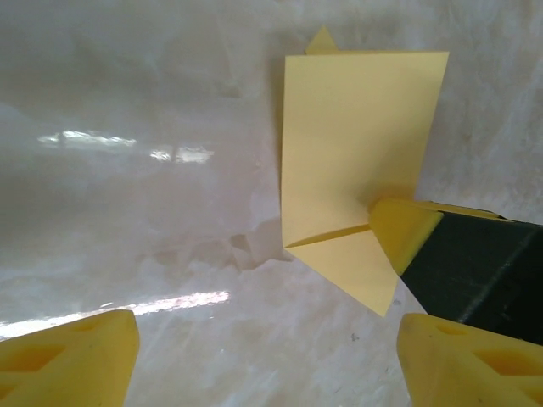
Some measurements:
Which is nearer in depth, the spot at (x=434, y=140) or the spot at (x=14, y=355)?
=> The spot at (x=14, y=355) is in front.
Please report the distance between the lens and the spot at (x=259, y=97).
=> Somewhere near 0.153 m.
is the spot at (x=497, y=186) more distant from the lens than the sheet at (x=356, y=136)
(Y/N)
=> Y.
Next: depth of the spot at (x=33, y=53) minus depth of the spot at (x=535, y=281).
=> Just about -0.023 m.
